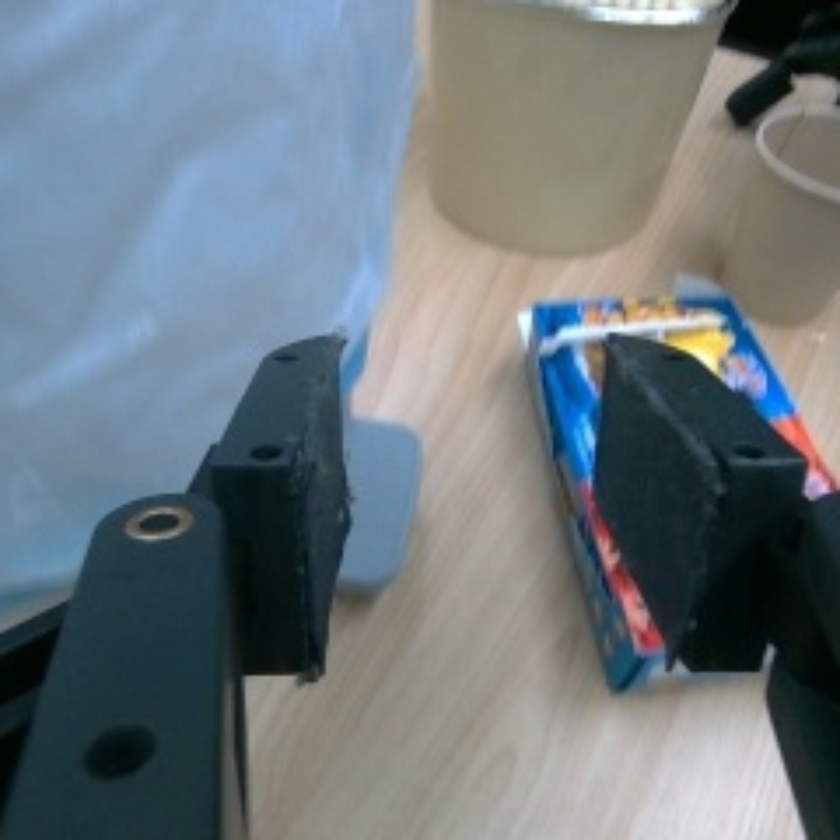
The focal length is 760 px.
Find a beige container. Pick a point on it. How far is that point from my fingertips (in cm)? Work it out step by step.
Where the fingertips would meet: at (488, 433), depth: about 11.2 cm
Beige container: at (561, 117), depth: about 34.3 cm
Ahead = object depth - fingertip depth = 34.3 - 11.2 = 23.1 cm
Right of the fingertips: about 5.4 cm
Down from the fingertips: about -13.9 cm
Distance = sqrt(ahead^2 + right^2 + down^2) = sqrt(23.1^2 + 5.4^2 + (-13.9)^2) = 27.5 cm
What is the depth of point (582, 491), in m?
0.282
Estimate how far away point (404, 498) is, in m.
0.277
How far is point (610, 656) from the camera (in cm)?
26.2
